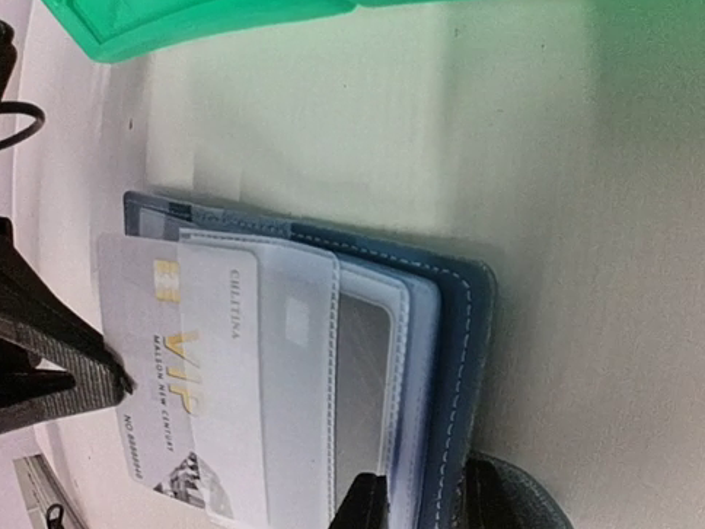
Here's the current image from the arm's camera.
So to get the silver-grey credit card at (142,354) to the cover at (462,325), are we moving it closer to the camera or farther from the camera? closer
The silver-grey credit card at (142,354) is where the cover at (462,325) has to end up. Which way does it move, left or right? left
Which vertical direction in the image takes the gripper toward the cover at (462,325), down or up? up
